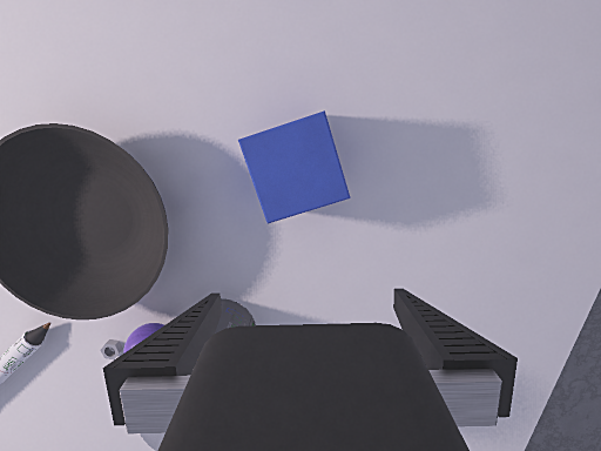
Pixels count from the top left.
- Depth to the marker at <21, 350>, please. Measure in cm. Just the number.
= 35
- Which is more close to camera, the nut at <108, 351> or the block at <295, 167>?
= block
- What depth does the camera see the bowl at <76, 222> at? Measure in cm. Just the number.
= 34
